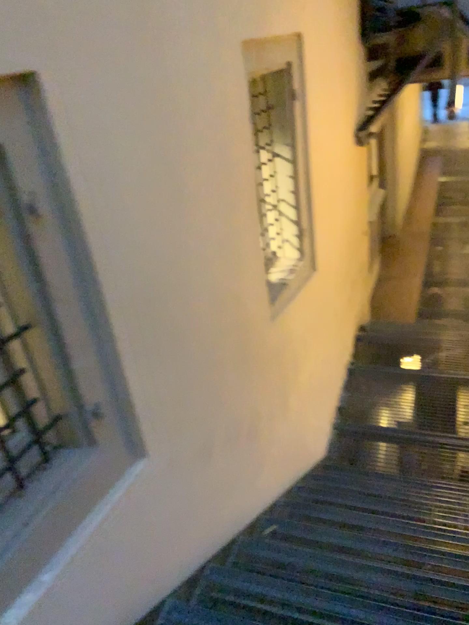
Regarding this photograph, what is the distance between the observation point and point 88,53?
1495 mm

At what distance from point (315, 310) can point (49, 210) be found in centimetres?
292

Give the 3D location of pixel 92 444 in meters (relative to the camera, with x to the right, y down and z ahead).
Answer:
(-0.47, 0.46, 1.74)

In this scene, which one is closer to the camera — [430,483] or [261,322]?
[261,322]

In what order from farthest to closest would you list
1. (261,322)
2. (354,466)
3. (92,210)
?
1. (354,466)
2. (261,322)
3. (92,210)

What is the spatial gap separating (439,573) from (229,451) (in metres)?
1.07

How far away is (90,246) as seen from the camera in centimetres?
160

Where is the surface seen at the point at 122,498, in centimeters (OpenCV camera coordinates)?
(-38, 65, 178)

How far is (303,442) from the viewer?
3896 millimetres

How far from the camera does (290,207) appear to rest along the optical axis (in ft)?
12.3

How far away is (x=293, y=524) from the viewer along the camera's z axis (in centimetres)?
284

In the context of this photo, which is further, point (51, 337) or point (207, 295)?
point (207, 295)

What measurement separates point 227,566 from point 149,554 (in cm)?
48

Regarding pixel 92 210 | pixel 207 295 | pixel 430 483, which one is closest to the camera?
pixel 92 210

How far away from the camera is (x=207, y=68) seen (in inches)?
85.6

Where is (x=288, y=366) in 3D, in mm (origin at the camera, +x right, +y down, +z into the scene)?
(367, 405, 3500)

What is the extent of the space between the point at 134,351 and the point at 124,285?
242 millimetres

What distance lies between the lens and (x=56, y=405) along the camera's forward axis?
1698 mm

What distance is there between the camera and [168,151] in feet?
6.33

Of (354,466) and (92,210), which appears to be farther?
(354,466)

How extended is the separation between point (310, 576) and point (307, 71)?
304 cm

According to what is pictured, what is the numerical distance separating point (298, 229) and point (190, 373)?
6.17 feet

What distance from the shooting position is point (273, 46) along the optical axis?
289 cm
